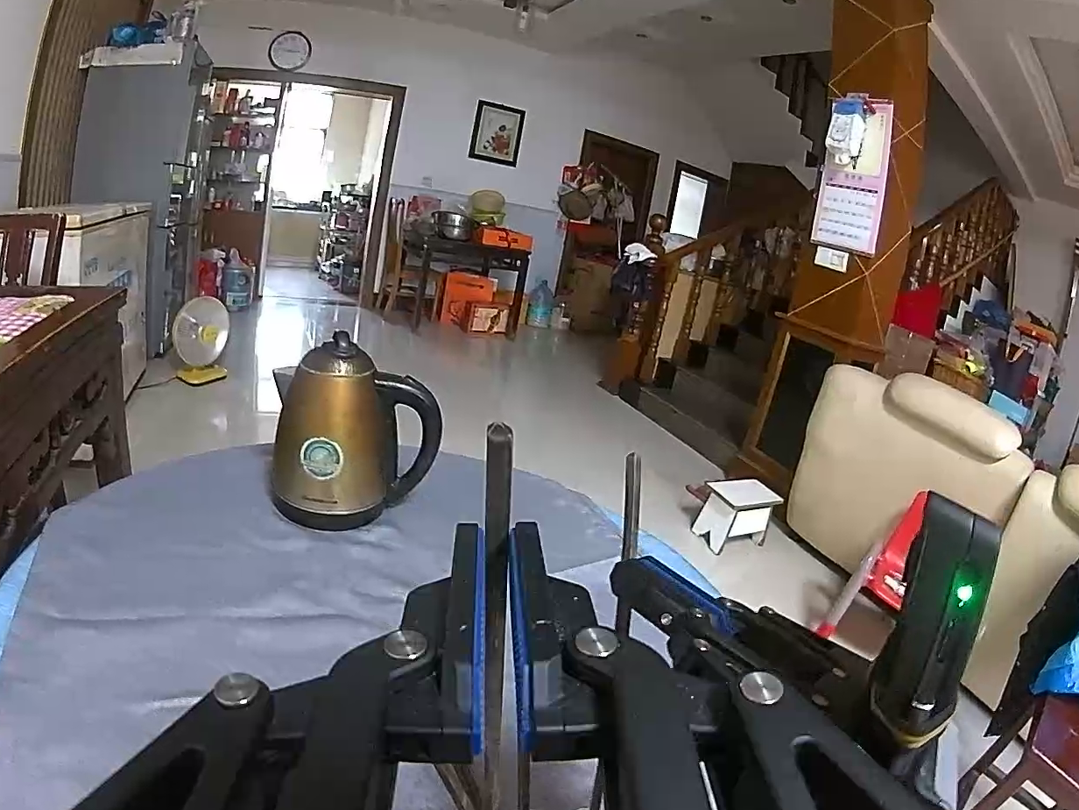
Would a gripper starting at the right edge of the image have less or more risk of hitting the bronze electric kettle than one at the left edge?
Answer: Less.
If the image were mirrored left to right before planning, on which side, left or right, would the bronze electric kettle appear?
Answer: Right.
